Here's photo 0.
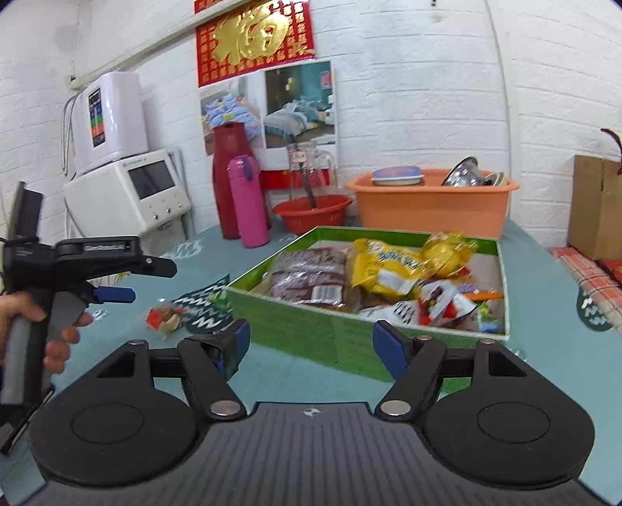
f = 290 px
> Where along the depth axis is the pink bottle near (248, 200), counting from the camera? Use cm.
58.8cm
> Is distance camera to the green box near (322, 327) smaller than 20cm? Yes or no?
no
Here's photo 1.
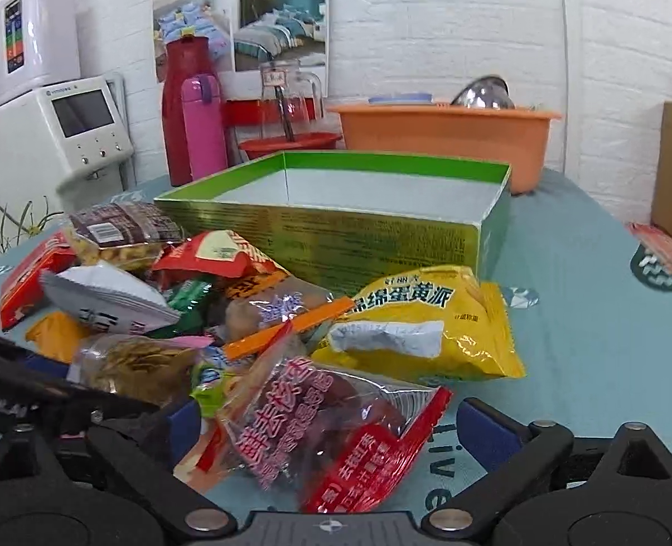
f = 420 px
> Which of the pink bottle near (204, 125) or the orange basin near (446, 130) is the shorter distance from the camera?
the orange basin
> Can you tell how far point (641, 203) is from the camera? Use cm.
66.2cm
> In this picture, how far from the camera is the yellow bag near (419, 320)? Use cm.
17.9cm
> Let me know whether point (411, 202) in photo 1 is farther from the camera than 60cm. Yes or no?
no
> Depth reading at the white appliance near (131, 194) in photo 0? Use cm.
65.6cm
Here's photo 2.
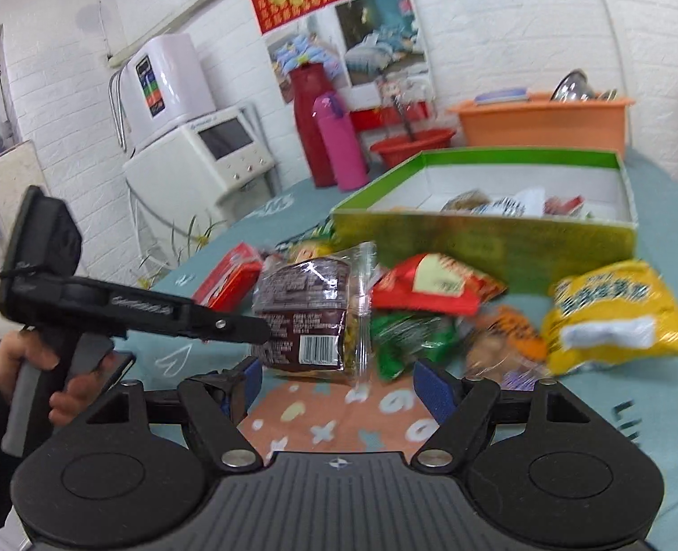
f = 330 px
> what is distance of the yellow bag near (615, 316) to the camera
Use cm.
12.9cm
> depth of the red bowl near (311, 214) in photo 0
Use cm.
60.5cm
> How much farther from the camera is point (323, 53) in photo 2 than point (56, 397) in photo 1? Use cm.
56.7cm
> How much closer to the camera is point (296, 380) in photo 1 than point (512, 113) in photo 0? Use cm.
37.7cm
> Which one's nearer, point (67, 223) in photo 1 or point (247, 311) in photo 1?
point (247, 311) in photo 1
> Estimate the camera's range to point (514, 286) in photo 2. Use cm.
23.7cm
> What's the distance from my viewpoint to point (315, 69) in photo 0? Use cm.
60.7cm
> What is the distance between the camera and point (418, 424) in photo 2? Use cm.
17.5cm
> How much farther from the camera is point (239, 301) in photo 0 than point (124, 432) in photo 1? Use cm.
21.4cm
